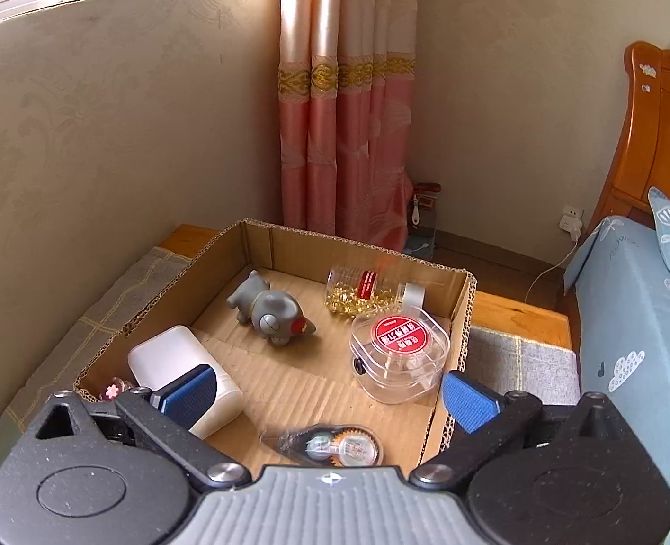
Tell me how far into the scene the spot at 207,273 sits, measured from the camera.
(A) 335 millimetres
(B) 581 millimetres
A

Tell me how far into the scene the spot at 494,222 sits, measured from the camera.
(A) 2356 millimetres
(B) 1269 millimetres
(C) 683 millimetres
B

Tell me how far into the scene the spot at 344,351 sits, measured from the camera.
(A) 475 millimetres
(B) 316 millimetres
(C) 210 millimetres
B

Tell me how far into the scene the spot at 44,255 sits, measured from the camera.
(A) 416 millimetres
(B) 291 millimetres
B

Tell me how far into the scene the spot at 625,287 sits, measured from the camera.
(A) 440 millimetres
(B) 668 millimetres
B

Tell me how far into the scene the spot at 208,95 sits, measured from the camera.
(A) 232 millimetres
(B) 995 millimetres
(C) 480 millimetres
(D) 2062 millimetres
C

